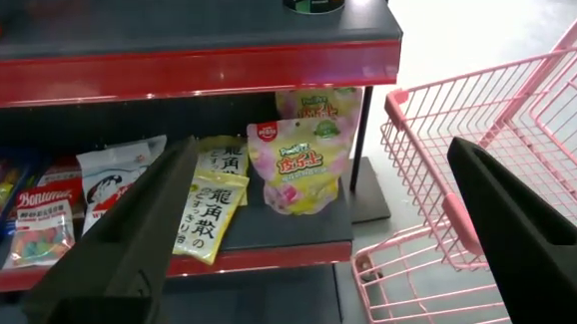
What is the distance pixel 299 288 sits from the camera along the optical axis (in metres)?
0.93

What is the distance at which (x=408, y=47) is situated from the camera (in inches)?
80.23

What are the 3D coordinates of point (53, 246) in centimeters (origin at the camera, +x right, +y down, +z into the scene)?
(-42.5, 15.4, 60.6)

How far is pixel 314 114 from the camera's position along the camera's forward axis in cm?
63.5

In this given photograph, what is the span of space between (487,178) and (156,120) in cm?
72.8

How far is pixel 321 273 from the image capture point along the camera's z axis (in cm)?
95.5

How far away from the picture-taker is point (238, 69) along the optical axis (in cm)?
29.3

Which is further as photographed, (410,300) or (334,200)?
(410,300)

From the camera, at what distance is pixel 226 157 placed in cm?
71.8

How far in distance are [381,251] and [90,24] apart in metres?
1.00

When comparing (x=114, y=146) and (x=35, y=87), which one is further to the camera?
(x=114, y=146)

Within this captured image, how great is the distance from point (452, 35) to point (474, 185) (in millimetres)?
2406

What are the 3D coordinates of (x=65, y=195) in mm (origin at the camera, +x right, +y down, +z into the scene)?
(-424, 65, 635)

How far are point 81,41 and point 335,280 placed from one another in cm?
85.5

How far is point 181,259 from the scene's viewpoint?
592 mm

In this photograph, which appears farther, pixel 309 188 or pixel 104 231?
pixel 309 188

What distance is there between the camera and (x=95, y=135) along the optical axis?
751 millimetres

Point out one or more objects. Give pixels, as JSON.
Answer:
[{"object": "pink wire cart", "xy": [497, 129]}]
